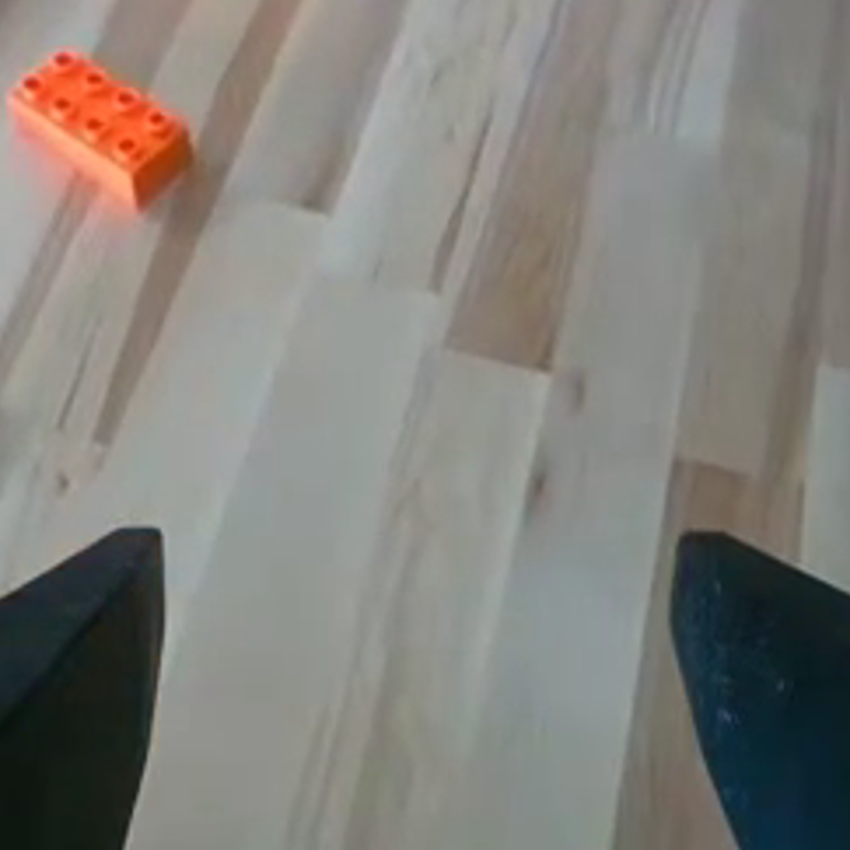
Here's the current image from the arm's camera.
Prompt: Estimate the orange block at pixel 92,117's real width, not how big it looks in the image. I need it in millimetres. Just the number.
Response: 35

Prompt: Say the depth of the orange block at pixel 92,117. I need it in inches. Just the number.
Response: 16

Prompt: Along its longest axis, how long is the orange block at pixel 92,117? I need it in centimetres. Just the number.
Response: 7

